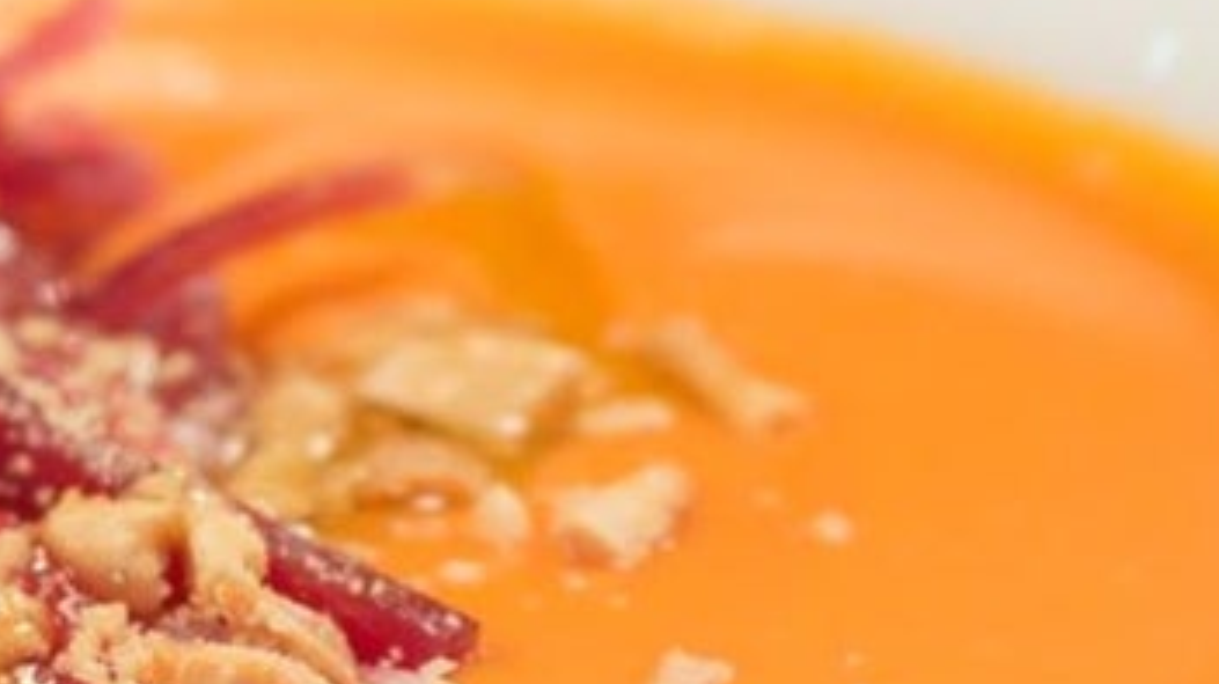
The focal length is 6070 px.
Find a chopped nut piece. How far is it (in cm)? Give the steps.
Location: (474, 383)
Edge pixels: (359, 383), (581, 383)
Apparent size = 581 - 359 = 222 px
Real size ~ 1.1 cm
Depth = focal length * real size / apparent size = 6070 * 1.1 / 222 = 30.1 cm
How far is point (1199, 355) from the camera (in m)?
0.316
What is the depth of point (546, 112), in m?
0.352
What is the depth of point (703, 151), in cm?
34.5
